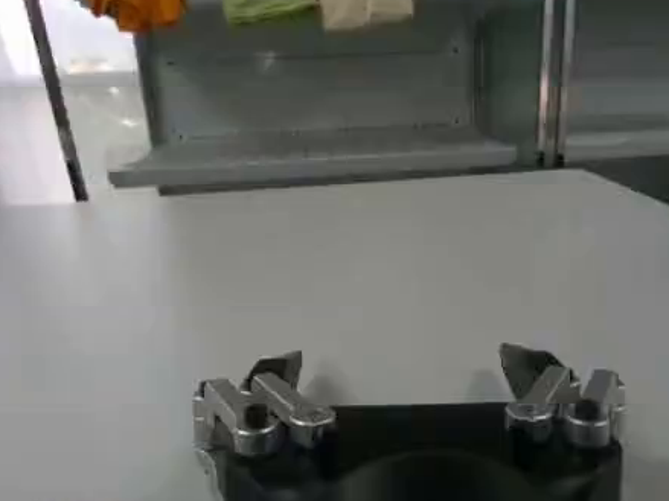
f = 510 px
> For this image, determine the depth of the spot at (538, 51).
95.7 centimeters
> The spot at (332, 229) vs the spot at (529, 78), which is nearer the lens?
the spot at (332, 229)
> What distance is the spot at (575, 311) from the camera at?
27.3 centimeters
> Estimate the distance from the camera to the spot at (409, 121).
145.8 centimeters
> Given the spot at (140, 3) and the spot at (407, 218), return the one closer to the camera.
the spot at (407, 218)
